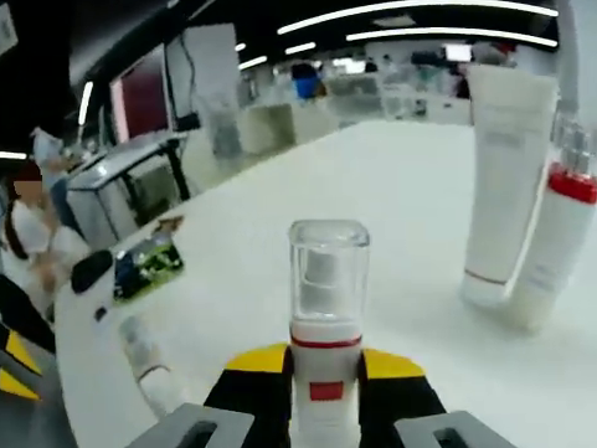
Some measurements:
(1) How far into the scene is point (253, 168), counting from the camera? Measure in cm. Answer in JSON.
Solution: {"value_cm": 64.1}
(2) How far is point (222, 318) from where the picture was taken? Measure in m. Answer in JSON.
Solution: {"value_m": 0.233}
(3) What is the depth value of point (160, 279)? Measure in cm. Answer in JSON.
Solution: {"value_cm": 30.1}
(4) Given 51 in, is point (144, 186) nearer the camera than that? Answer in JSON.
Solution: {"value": false}
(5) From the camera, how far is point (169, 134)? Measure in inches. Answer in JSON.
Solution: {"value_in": 22.2}
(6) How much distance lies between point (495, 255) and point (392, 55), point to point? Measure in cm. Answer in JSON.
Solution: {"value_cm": 520.9}
